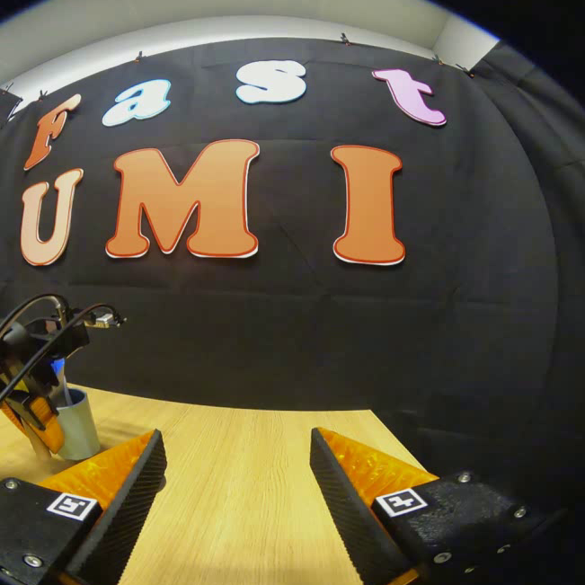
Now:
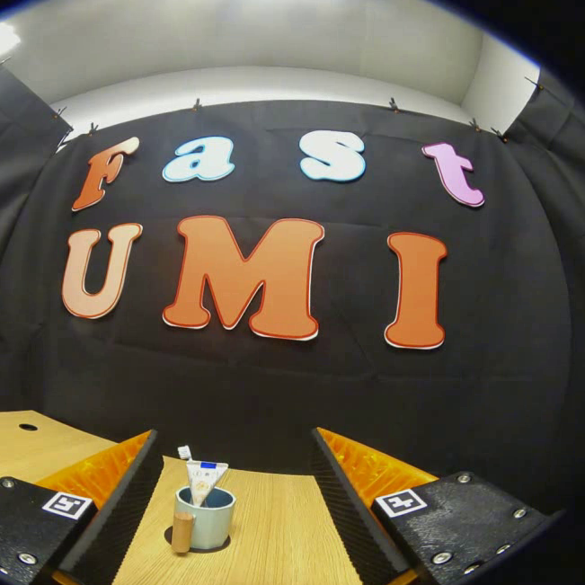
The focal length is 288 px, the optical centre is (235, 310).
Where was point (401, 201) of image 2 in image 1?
[347, 117]
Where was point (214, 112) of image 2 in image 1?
[154, 60]
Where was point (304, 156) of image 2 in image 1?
[240, 85]
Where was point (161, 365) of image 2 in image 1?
[111, 300]
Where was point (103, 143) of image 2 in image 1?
[50, 105]
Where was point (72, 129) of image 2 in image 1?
[21, 100]
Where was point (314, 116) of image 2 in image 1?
[256, 50]
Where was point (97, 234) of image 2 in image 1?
[45, 185]
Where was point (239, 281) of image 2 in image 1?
[174, 205]
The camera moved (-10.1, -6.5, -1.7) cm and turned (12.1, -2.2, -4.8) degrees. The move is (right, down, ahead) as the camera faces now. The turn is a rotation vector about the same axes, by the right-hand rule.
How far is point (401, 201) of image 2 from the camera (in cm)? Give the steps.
Match in image 1: (347, 117)
Lens distortion: too large to triangulate
Estimated depth ≈ 59.0 cm
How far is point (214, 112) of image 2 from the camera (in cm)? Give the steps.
Match in image 1: (154, 60)
Lens distortion: too large to triangulate
Estimated depth ≈ 80.1 cm
